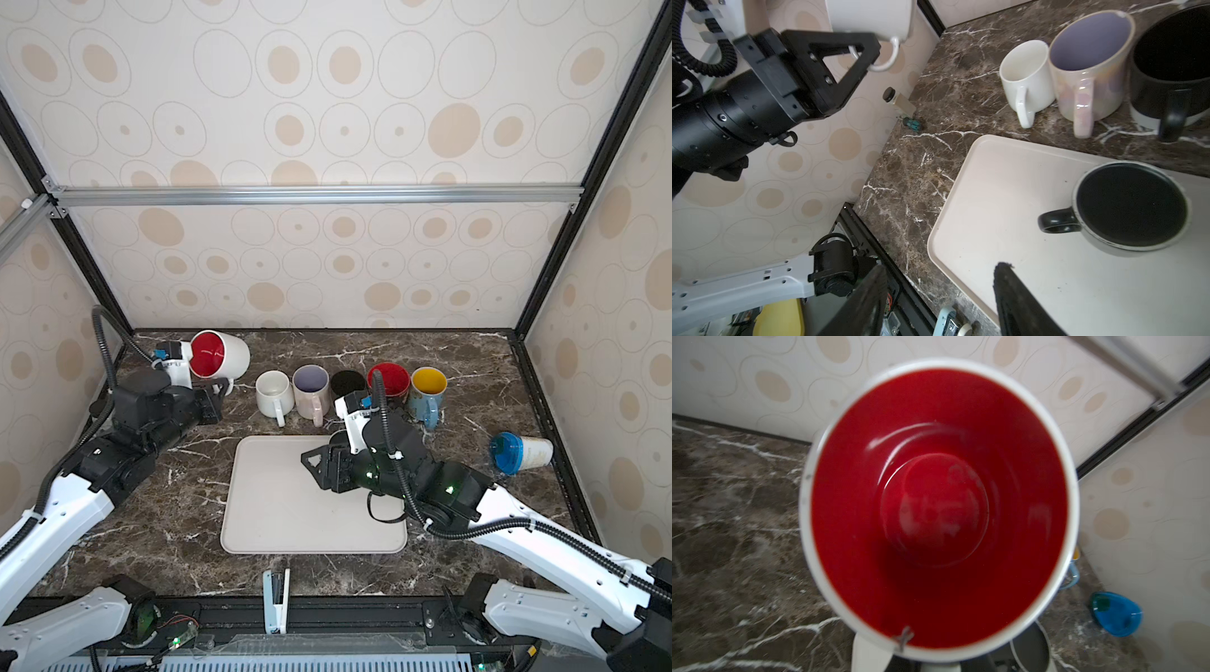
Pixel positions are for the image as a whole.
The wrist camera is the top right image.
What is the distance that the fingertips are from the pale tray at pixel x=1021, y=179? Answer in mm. about 281 mm
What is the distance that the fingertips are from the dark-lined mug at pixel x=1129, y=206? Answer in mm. about 190 mm
